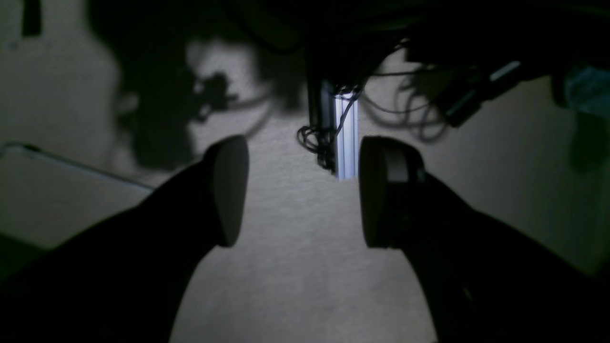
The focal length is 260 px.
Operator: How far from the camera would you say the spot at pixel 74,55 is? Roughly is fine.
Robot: About 0.19 m
